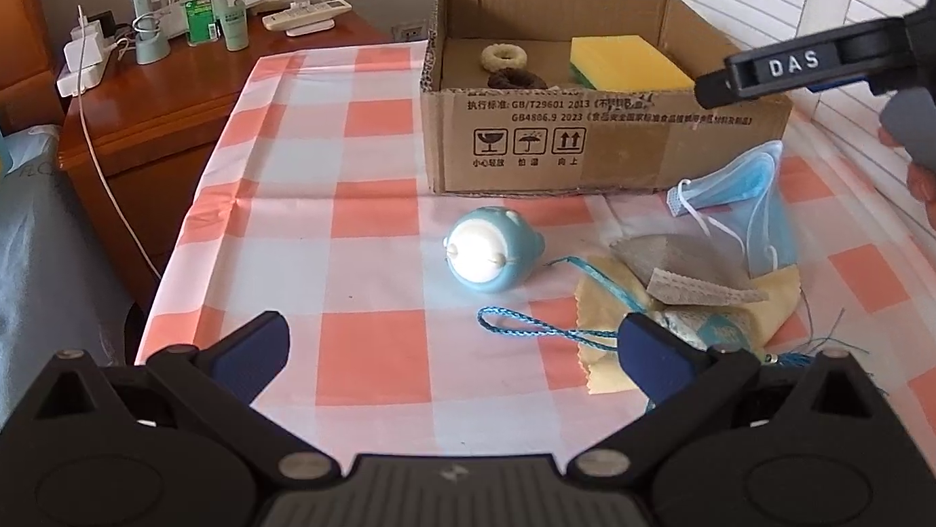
Towing the pale blue soft toy and the cream scrunchie away from the lens together, is the cream scrunchie the trailing one?
no

Hooking the yellow sponge and towing it leftward across the picture would take it which way, toward the centre or away from the centre?
toward the centre

If objects in the photo were listed from top to bottom, which of the pale blue soft toy or the yellow sponge would come earlier?
the yellow sponge

